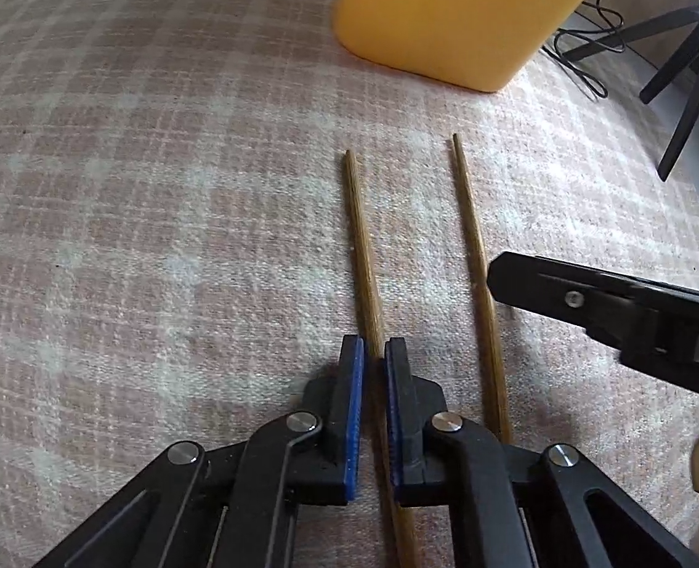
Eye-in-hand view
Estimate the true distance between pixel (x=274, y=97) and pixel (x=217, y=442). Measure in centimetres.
14.7
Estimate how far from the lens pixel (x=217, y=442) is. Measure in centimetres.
11.0
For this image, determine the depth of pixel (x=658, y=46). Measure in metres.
0.370
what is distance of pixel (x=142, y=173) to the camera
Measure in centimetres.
13.2
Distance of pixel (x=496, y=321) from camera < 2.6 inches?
No
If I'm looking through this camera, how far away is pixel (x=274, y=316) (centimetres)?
12.9
